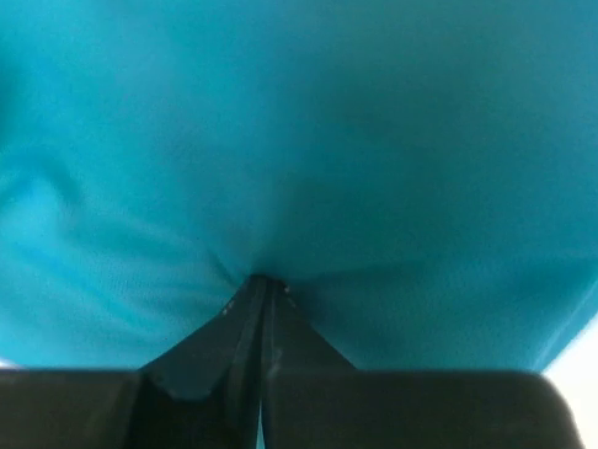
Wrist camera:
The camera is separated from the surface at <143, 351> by 17 cm.
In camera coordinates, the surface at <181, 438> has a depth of 5 cm.
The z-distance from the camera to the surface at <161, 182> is 13 cm.
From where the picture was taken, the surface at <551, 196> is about 12 cm away.
